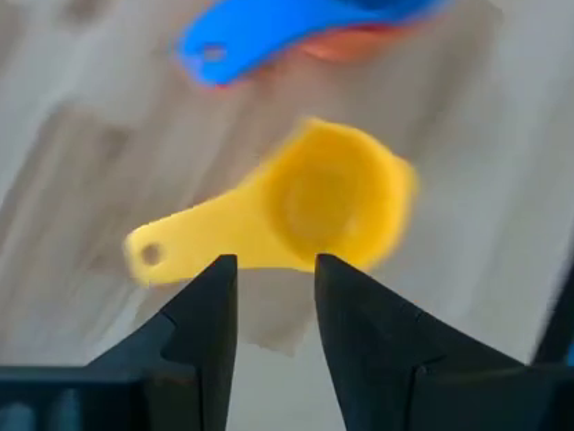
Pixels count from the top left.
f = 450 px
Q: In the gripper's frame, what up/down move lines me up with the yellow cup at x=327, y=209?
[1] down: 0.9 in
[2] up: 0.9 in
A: 1
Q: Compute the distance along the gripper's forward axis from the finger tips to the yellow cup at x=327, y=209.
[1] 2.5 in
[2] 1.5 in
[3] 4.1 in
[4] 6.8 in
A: 3
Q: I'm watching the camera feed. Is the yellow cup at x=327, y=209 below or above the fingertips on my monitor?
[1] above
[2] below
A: 1
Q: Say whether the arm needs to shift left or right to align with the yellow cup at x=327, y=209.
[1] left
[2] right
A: 2
